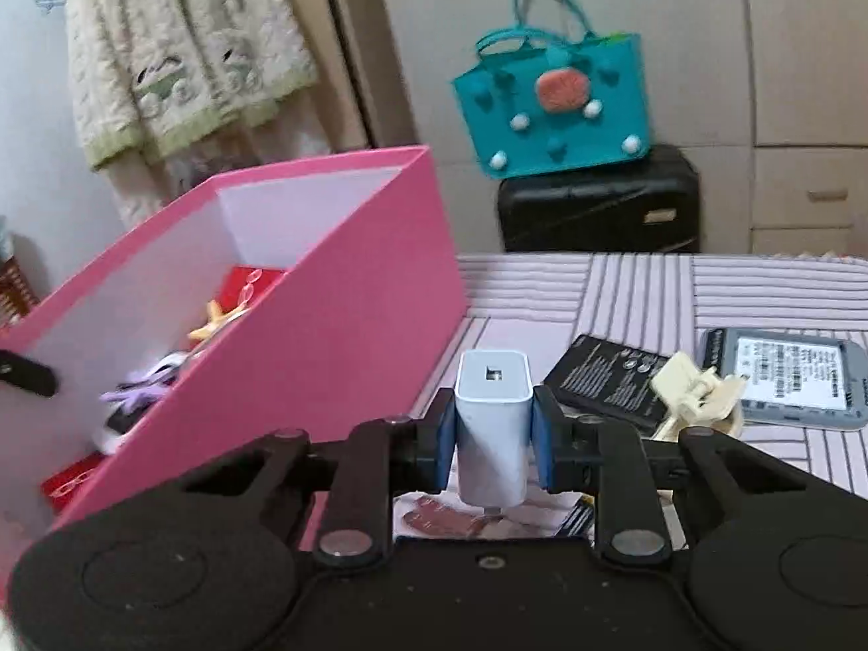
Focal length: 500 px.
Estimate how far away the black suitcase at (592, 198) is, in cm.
87.1
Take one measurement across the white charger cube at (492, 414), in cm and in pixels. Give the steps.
True size ≈ 4.5 cm
Opposite edges: (488, 509), (495, 350)
Apparent size = √((495 − 488)² + (509 − 350)²) = 159 px
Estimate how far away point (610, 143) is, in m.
0.801
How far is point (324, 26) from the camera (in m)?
1.059
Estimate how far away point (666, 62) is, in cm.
84.6
